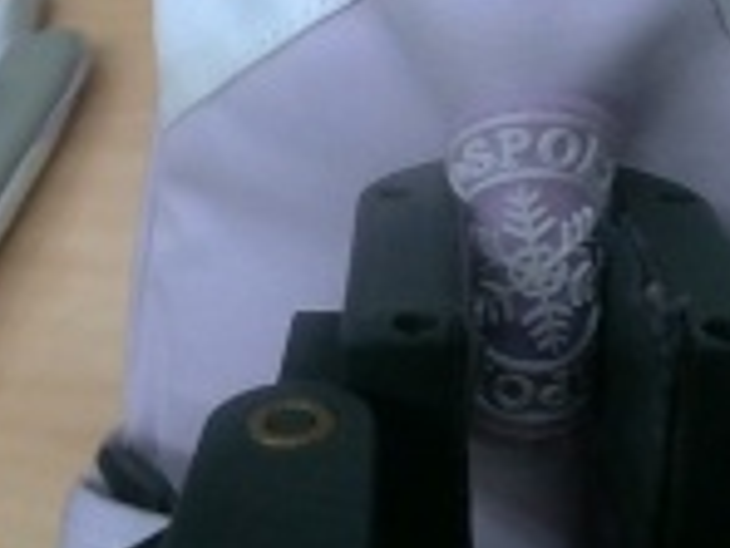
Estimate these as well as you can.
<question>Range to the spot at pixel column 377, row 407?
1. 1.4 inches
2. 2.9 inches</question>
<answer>2.</answer>
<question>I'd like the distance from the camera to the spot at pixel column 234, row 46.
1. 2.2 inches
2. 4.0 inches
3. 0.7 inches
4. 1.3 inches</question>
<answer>2.</answer>
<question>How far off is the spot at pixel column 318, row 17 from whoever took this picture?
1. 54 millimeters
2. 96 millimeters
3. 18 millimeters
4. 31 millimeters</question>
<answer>2.</answer>
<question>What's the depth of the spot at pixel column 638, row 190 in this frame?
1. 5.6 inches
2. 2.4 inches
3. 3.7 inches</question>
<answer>3.</answer>
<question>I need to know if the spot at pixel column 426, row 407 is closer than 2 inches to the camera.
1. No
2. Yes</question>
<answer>1.</answer>
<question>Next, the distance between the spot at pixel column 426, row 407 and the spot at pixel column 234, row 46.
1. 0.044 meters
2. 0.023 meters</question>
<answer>1.</answer>
